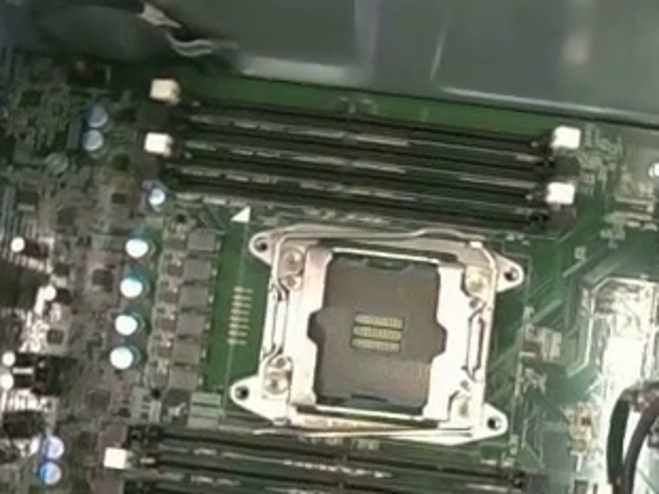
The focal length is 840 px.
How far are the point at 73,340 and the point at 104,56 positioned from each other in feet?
0.355

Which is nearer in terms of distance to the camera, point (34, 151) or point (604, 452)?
point (604, 452)

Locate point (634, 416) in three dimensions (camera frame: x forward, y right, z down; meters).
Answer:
(0.305, 0.115, 0.064)

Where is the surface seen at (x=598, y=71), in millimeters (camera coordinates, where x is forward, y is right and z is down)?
(284, 91, -59)

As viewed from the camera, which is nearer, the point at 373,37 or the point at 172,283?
the point at 373,37

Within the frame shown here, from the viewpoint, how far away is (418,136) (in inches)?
12.70

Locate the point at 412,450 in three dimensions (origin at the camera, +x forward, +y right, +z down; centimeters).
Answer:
(30.4, 3.1, 7.6)

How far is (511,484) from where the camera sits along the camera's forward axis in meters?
0.299

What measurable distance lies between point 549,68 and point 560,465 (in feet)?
0.470

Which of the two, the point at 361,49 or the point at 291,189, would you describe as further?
the point at 291,189

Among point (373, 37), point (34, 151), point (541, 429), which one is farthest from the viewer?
point (34, 151)

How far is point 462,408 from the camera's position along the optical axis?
0.304 meters

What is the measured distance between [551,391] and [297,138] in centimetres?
13.6

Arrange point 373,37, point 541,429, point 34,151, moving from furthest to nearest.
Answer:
point 34,151 > point 541,429 > point 373,37

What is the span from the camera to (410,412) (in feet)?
1.002

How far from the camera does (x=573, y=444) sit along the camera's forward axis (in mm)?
304

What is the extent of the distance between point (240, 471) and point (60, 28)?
171 millimetres

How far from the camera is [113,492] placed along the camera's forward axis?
0.290 m

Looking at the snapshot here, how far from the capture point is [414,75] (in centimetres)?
31.2

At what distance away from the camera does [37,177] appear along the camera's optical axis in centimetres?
33.0

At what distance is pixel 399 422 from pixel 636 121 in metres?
0.147

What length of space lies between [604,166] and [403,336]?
0.102m

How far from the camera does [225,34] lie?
305 millimetres
